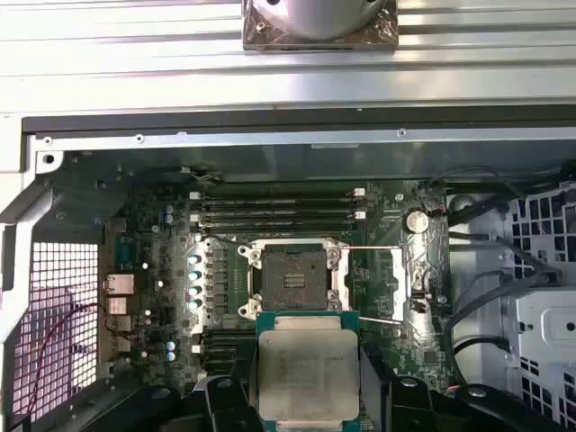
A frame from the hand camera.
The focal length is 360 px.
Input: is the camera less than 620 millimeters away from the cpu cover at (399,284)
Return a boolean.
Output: true
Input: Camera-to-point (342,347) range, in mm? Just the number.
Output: 153
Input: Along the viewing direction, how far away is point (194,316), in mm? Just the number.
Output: 327
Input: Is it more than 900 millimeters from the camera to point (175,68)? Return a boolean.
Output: false
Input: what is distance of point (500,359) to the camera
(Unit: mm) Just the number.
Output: 332
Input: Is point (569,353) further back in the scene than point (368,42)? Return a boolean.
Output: false
